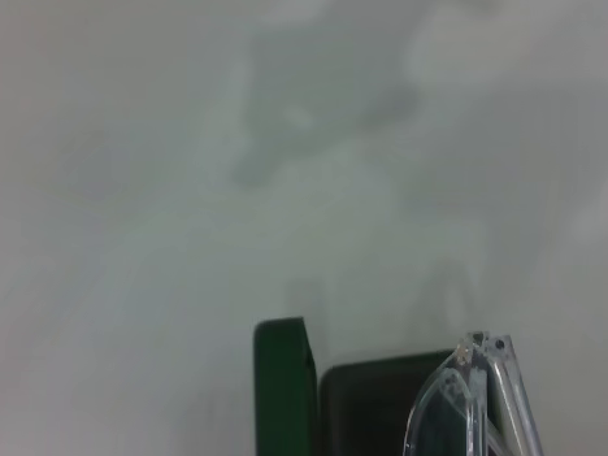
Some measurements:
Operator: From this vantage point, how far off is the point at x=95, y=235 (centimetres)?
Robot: 39.3cm
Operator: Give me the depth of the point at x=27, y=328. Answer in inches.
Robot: 15.1in
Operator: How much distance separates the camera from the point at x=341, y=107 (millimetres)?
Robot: 371mm
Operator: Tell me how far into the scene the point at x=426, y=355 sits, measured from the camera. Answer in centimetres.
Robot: 29.0cm
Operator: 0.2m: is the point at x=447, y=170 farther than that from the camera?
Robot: Yes
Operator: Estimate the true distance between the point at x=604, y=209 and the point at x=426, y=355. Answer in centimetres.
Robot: 8.8cm
